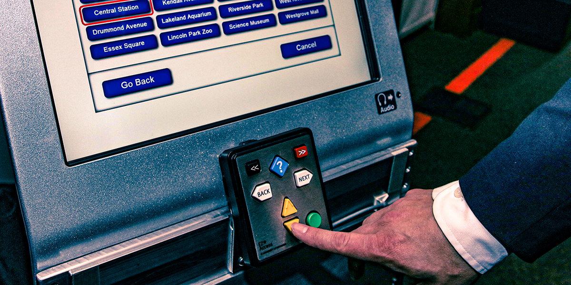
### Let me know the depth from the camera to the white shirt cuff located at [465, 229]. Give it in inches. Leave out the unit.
18.6

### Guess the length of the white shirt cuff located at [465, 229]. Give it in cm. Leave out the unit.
8.5

